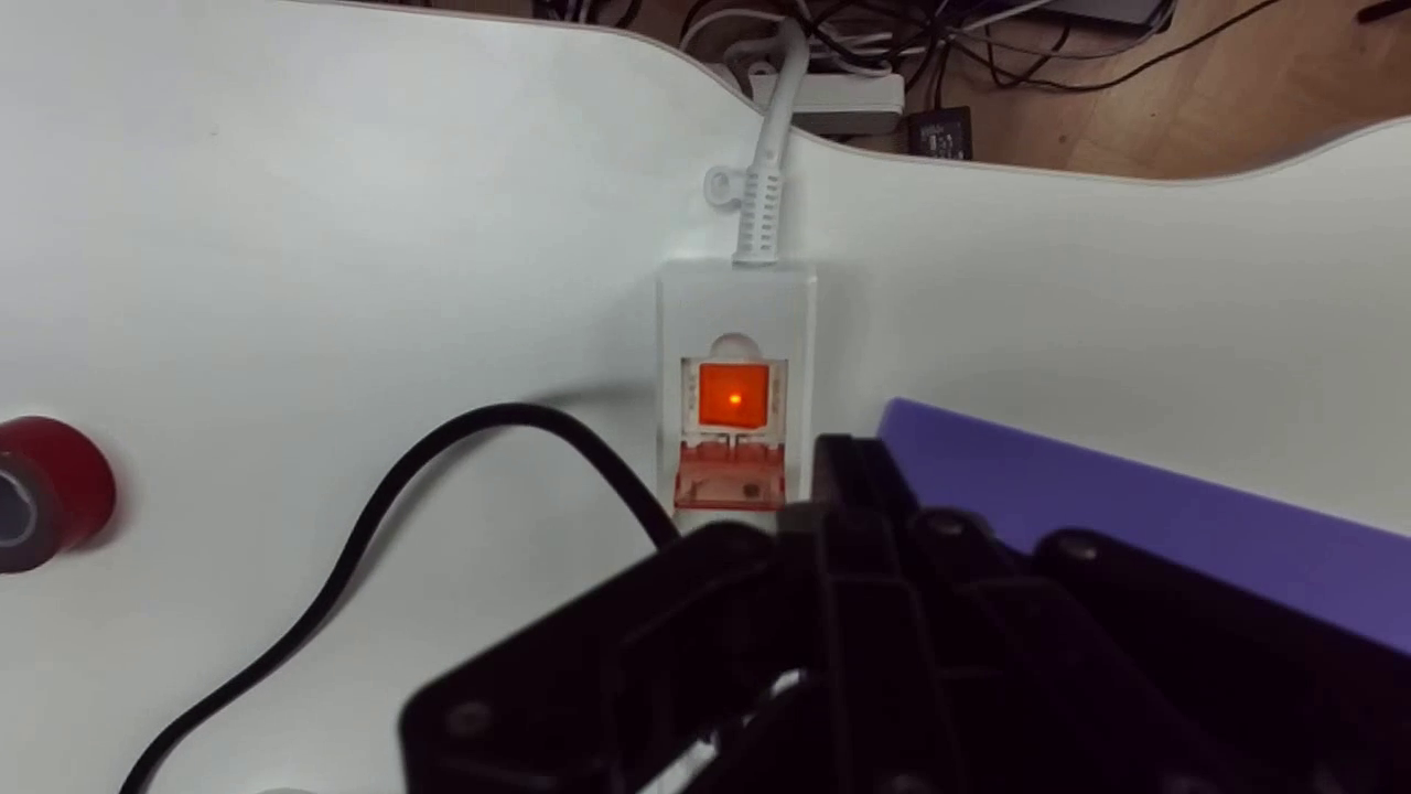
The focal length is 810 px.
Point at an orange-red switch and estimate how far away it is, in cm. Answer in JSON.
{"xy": [732, 406], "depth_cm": 25.1}
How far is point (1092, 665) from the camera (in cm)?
8.9
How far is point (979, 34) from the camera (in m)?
0.933
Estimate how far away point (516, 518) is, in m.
0.305
